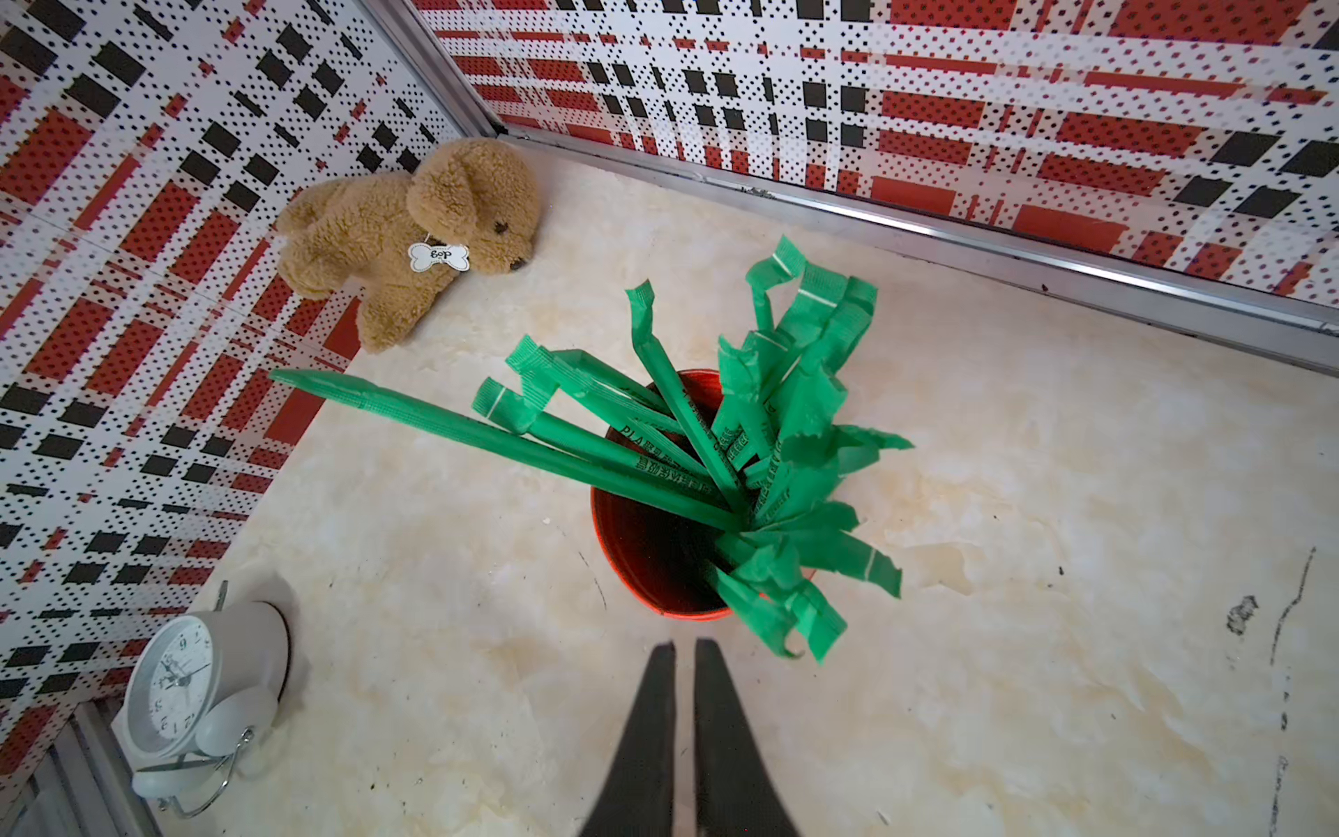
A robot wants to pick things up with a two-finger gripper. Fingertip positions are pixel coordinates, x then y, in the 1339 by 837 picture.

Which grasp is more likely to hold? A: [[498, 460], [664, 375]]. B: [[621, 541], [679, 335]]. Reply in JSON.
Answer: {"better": "B", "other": "too_narrow"}

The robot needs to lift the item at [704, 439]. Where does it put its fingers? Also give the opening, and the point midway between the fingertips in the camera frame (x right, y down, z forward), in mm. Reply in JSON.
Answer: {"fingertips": [[565, 522], [591, 327]], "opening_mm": 80, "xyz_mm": [-40, 3, 196]}

